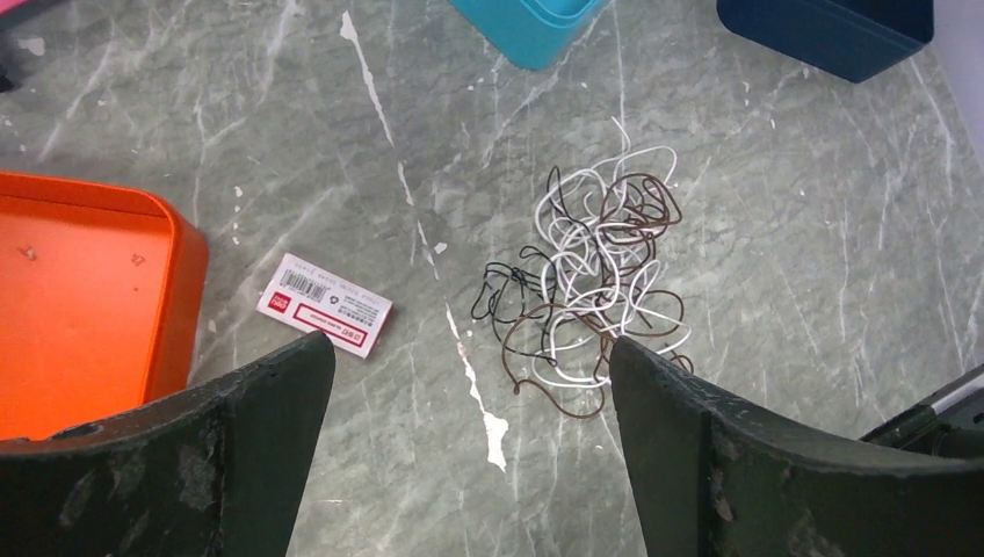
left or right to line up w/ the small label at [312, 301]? left
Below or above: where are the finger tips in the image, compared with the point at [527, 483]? above
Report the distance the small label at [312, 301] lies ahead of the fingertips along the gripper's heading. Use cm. 9.4 cm
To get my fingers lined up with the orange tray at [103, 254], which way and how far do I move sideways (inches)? left: 8.3 in
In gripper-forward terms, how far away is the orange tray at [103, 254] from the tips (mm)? 104 mm
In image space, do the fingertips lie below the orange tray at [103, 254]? yes
